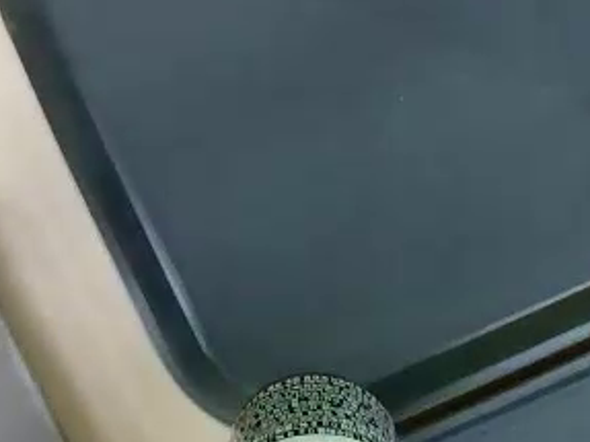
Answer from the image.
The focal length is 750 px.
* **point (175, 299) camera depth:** 0.288 metres
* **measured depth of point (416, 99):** 0.275 metres
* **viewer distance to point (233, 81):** 0.279 metres
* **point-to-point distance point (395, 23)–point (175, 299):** 0.135 metres
